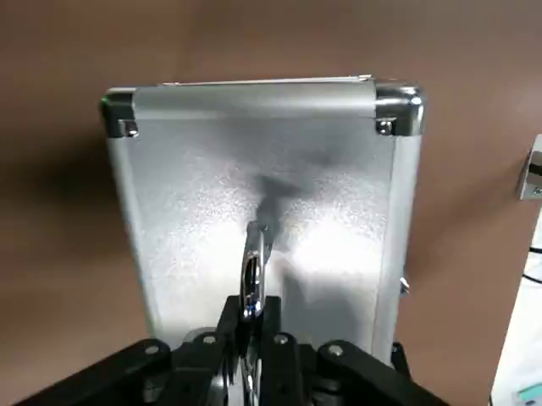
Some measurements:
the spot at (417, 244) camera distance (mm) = 398
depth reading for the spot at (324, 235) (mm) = 192
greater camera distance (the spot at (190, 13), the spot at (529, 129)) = spot at (529, 129)
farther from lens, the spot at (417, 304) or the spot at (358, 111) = spot at (417, 304)
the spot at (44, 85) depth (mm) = 288
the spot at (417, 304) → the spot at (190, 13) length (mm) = 425
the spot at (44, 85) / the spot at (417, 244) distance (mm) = 422
